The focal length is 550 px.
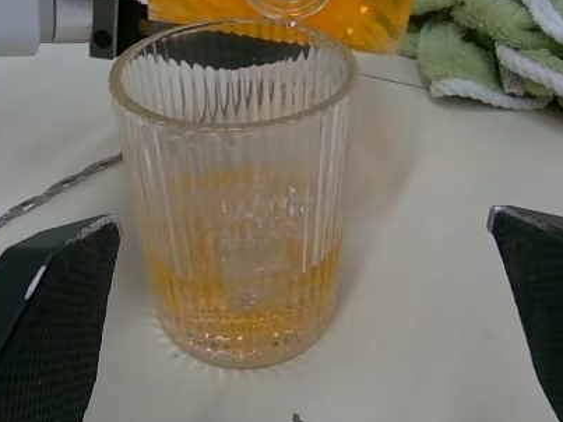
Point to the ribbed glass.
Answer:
[232, 208]

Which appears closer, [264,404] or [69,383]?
[69,383]

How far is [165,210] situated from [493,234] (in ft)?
0.268

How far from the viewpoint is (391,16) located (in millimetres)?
177

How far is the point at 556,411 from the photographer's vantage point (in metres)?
0.087

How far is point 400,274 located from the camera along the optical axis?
0.212 m

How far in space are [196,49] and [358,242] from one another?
106 mm

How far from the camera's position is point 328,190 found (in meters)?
0.155

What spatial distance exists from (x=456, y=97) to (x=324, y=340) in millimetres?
190

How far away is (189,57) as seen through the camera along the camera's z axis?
159mm

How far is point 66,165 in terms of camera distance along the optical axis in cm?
26.4

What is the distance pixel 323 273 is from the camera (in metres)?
0.176

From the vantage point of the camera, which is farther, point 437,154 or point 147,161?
point 437,154

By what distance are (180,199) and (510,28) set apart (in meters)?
0.223

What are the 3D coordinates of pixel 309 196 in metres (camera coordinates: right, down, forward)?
(0.007, -0.004, 0.148)

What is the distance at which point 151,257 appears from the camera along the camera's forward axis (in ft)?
0.538

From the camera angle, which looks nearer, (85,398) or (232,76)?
(85,398)

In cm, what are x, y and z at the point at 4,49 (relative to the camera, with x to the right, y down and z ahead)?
(-8.1, -4.7, 15.3)
